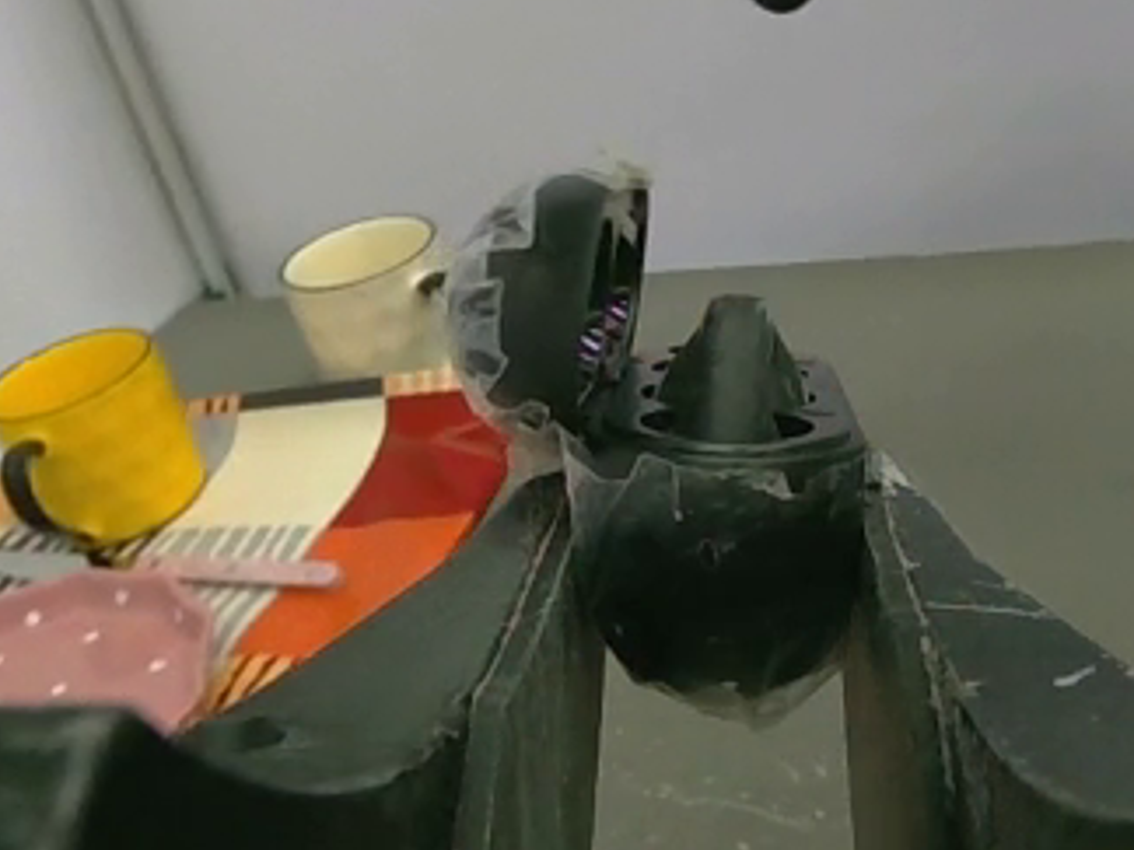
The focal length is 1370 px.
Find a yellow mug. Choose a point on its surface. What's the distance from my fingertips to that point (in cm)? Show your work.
Where the fingertips would meet: pixel (723, 479), depth ~ 14.9 cm
Yellow mug: pixel (103, 466), depth ~ 67.6 cm
Forward = object depth - fingertip depth = 67.6 - 14.9 = 52.7 cm
Right of the fingertips ~ -30.5 cm
Down from the fingertips ~ 6.2 cm
Distance = sqrt(forward**2 + right**2 + down**2) = sqrt(52.7**2 + (-30.5)**2 + 6.2**2) = 61.2 cm
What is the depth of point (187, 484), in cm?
71.9
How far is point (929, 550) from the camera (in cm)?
11.1
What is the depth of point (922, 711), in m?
0.082
